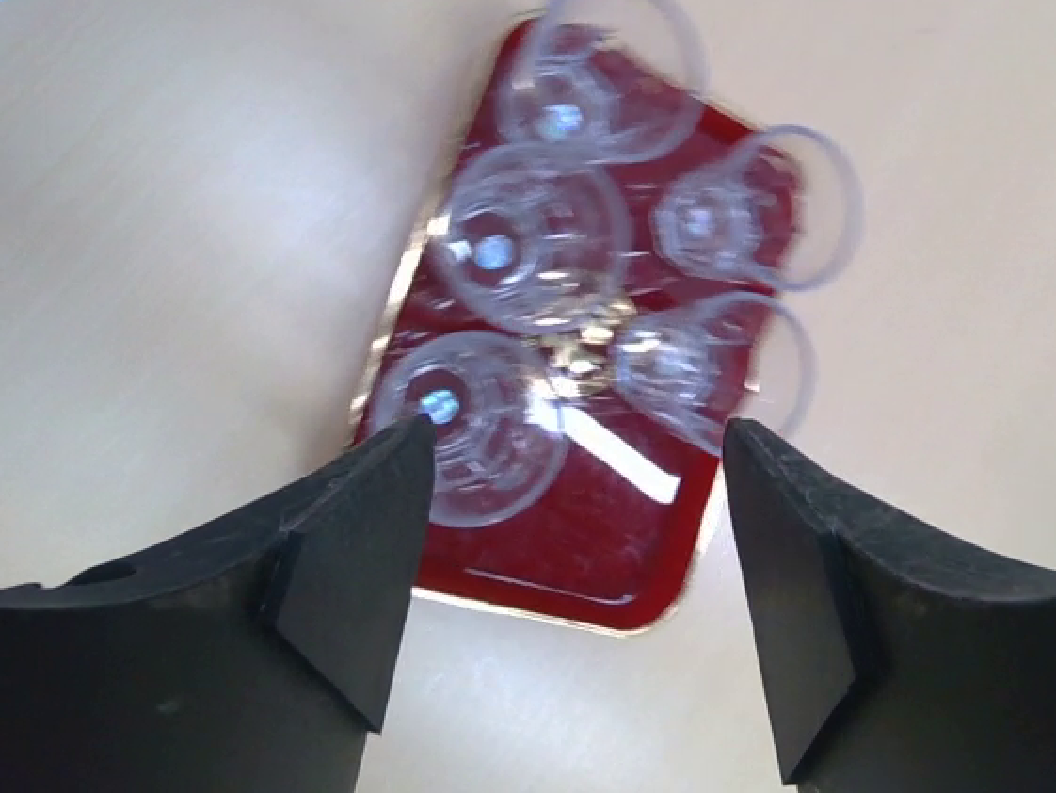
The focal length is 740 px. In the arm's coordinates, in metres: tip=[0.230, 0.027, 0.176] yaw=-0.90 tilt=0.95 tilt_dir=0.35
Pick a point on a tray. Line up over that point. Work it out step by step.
Tray: pixel (631, 520)
Spot straight below the gripper: (432, 391)
Error right in the image ≈ 0.091 m
Error up in the image ≈ -0.063 m
Image right, in the arm's axes = (cos(yaw), sin(yaw)) = (cos(-0.90), sin(-0.90)) = (0.622, -0.783)
Image up, in the arm's axes = (-sin(yaw), cos(yaw)) = (0.783, 0.622)
Move = error right × image right + error up × image up = 0.091 × (0.622, -0.783) + (-0.063) × (0.783, 0.622) = (0.007, -0.110) m
New position = tip + move = (0.230, 0.027) + (0.007, -0.110) = (0.237, -0.083) m
Length of the move = √(0.007² + (-0.110)²) = 0.110 m
Already lined up (within 0.02 m)? 0.110 ≥ 0.02, so no
